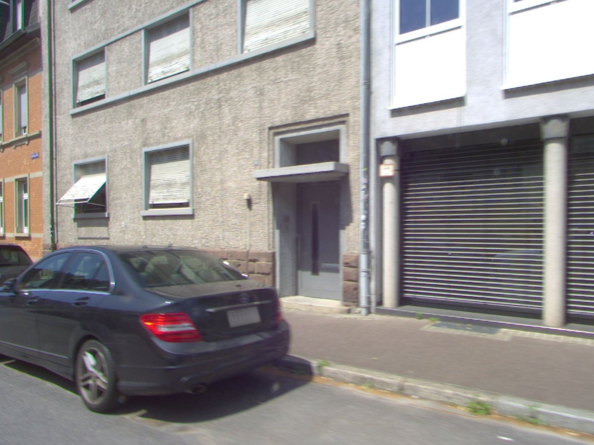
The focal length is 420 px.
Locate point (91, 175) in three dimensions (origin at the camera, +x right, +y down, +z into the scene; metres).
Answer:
(-6.03, -1.32, 13.23)

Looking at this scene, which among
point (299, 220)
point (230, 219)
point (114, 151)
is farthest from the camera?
point (114, 151)

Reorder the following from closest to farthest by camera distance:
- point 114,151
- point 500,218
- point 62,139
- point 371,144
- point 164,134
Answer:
point 500,218
point 371,144
point 164,134
point 114,151
point 62,139

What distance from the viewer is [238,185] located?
29.7 ft

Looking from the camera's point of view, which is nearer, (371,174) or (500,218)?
(500,218)

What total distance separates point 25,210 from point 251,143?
1183 cm

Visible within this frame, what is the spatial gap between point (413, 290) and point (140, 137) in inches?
318

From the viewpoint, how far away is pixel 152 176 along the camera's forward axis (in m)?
11.2

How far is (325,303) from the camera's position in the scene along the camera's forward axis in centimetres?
764

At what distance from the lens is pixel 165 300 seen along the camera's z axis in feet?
11.9

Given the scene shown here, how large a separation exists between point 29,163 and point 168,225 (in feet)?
27.2

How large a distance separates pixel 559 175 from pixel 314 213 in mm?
4363

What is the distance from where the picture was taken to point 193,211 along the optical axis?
9.89 meters

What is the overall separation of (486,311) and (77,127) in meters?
12.6

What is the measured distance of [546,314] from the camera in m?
5.35

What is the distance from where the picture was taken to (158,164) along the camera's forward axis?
1110cm

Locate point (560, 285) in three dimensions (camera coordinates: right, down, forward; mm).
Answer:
(3467, 799, 5237)

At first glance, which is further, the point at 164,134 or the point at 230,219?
the point at 164,134

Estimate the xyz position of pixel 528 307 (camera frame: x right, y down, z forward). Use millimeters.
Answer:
(3319, 1176, 5742)

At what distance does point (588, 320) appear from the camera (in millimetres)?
5357

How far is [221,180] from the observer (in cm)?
940

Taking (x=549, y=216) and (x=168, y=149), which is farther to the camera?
(x=168, y=149)

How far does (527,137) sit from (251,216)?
5261 mm
